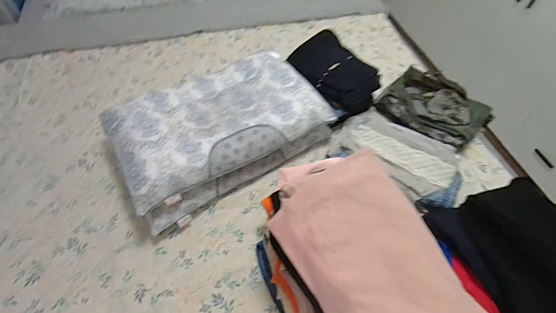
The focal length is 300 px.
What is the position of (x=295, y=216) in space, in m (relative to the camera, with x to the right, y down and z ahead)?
(0.036, 0.126, 0.640)

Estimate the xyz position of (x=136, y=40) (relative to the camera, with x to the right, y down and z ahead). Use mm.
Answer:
(-661, -542, 1417)

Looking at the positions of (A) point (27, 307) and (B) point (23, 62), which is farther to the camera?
(B) point (23, 62)

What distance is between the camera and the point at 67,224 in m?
0.918

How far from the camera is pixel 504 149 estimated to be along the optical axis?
1.616 m

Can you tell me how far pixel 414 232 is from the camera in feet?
2.006

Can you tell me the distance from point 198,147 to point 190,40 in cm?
76.2

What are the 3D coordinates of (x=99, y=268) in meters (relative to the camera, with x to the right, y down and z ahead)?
(-0.489, 0.308, 0.834)

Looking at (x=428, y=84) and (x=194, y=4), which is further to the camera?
(x=194, y=4)

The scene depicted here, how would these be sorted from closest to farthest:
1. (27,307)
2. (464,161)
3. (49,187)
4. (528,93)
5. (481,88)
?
1. (27,307)
2. (49,187)
3. (464,161)
4. (528,93)
5. (481,88)

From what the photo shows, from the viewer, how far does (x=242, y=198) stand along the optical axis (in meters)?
0.966

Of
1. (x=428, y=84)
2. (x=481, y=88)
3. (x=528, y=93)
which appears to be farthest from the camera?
(x=481, y=88)

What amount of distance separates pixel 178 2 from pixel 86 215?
116.4cm

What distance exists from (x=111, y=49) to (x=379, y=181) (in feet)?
4.359

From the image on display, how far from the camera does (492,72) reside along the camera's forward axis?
1618 mm

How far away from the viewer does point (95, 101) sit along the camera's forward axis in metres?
1.209

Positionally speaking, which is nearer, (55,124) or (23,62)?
(55,124)

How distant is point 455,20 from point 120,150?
1879mm

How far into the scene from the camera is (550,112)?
1399 mm

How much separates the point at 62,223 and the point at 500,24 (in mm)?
2084

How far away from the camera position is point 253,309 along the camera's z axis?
0.797m

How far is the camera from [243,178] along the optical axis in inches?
37.83

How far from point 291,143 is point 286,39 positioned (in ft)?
2.146
